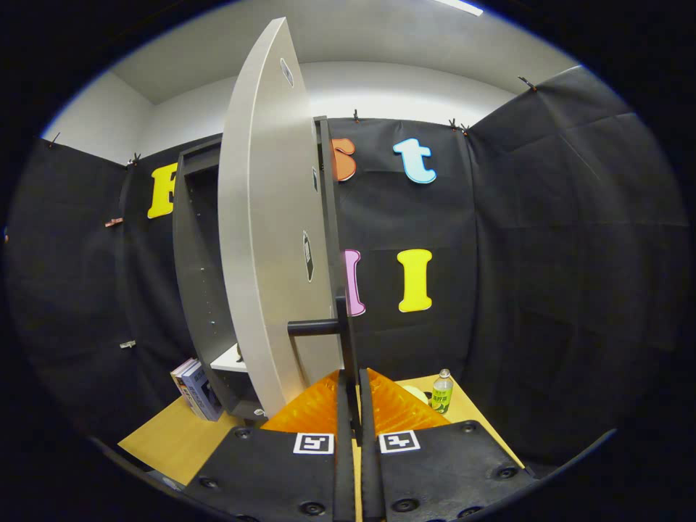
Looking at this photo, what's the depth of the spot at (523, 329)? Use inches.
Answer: 32.5 in
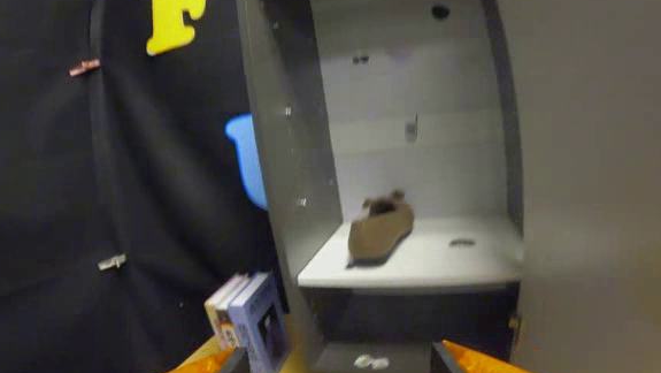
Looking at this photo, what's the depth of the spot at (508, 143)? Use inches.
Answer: 25.6 in
